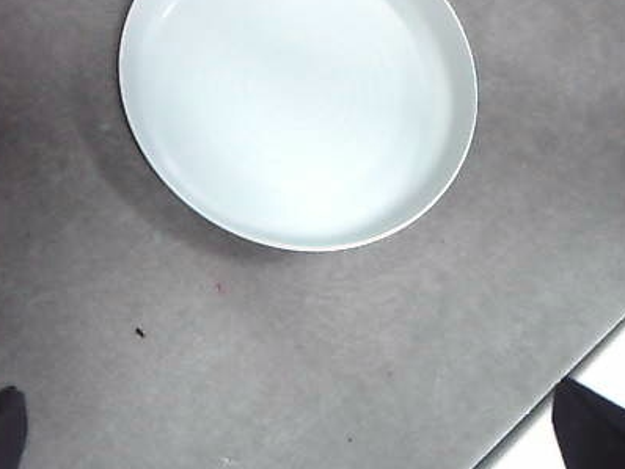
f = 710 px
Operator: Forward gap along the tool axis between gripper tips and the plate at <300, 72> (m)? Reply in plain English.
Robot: In the pointing direction, the distance still to close between the jaws and the plate at <300, 72> is 0.284 m.
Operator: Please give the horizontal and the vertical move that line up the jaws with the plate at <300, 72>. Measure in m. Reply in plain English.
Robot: To point right at the plate at <300, 72>, I need to shift 0.003 m right and 0.017 m up.
